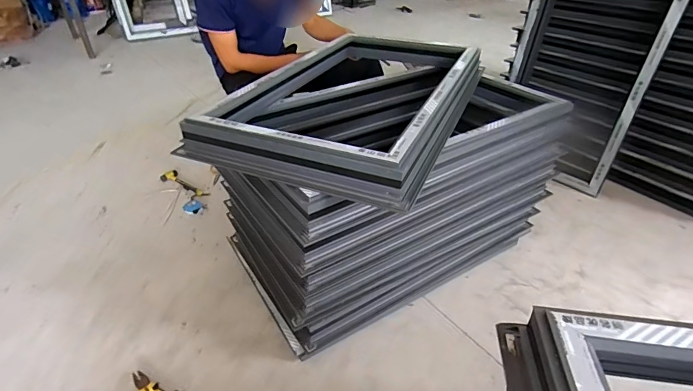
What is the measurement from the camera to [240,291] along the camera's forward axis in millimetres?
1300

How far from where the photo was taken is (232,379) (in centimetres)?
104.9

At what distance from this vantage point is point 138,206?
169.4cm

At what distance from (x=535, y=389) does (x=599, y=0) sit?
1.69 meters

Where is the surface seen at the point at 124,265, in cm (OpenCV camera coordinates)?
(-77.9, 24.4, 139.5)

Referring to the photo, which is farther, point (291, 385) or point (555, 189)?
point (555, 189)

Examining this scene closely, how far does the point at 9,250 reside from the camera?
56.57 inches

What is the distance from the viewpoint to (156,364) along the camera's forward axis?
1.07m

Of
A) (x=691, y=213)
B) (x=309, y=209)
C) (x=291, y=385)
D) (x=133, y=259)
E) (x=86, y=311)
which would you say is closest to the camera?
(x=309, y=209)

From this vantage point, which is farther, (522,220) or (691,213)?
(691,213)

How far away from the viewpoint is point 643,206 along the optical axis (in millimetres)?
1624

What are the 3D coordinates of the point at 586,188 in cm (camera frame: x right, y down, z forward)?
(102.7, -3.1, 170.2)

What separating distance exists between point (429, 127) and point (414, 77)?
0.55 m

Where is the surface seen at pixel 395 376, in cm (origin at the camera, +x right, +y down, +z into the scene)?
(12.8, 47.1, 103.6)

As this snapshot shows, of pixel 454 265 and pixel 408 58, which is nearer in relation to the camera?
pixel 454 265

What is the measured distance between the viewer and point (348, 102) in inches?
52.09

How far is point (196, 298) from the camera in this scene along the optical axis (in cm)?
126.7

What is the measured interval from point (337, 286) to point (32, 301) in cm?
103.6

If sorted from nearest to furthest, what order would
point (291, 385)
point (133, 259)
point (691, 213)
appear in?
point (291, 385) → point (133, 259) → point (691, 213)

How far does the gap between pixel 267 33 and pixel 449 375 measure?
1350 millimetres

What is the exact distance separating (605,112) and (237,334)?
1.62 meters

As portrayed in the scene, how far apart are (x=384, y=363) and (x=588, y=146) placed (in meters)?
1.29

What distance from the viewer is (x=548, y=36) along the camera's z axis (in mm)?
1729
